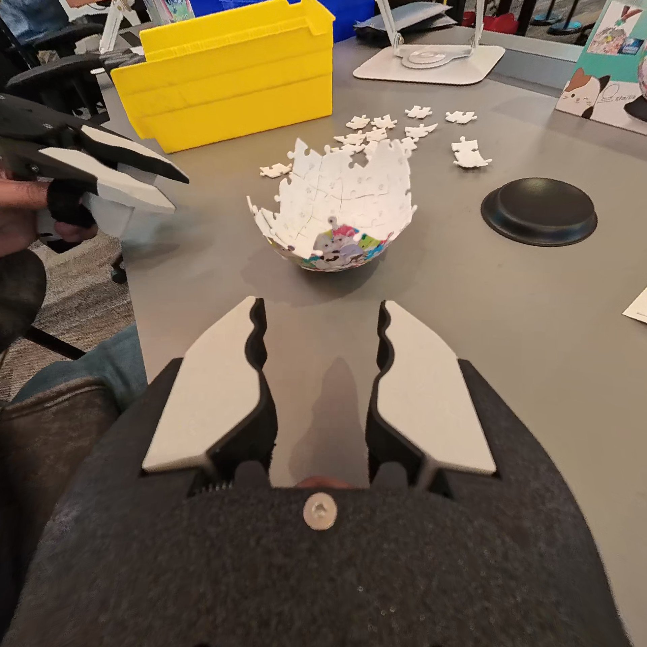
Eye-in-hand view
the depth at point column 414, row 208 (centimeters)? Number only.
20.9
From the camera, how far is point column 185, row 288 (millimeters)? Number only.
256
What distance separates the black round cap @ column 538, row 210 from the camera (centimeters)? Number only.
23.6
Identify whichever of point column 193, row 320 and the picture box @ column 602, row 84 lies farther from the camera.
picture box @ column 602, row 84
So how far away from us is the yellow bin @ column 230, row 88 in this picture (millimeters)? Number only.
364
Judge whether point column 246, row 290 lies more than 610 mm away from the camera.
No.
